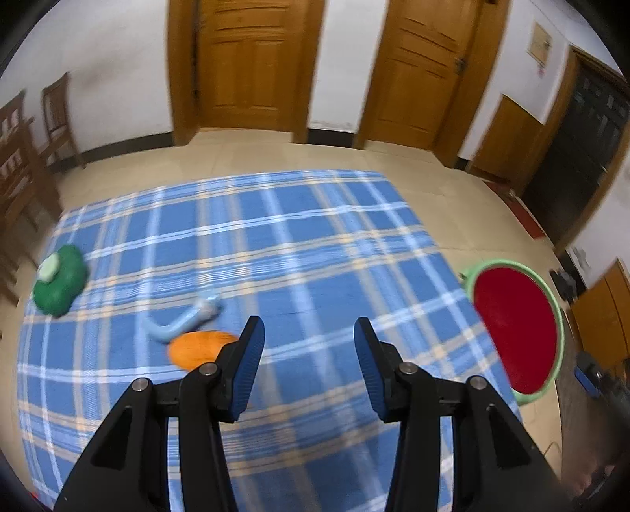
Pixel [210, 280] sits twenty-one centimetres from the camera.
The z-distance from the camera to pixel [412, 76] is one hundred thirty-seven centimetres.
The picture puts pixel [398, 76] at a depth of one hundred thirty-seven centimetres.
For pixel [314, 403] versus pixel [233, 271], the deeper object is pixel [233, 271].
